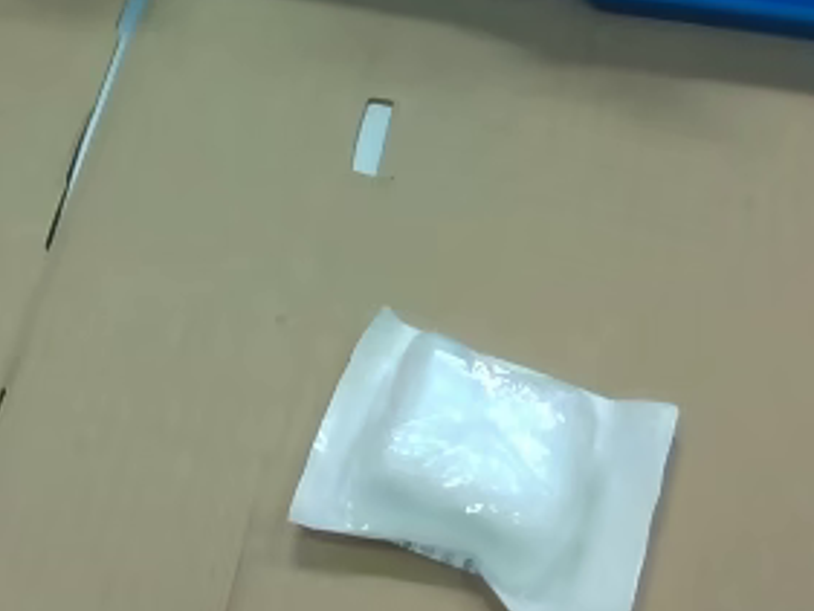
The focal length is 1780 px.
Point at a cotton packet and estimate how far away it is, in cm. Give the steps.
Position in the image: (485, 485)
Edge pixels: (319, 426), (649, 535)
Size in the image = sqrt((649 - 319)^2 + (535 - 426)^2) = 348 px
True size: about 8.5 cm
Depth = focal length * true size / size in the image = 1780 * 8.5 / 348 = 43.5 cm
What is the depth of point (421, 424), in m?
0.438
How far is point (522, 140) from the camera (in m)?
0.525
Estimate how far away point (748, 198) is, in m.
0.511
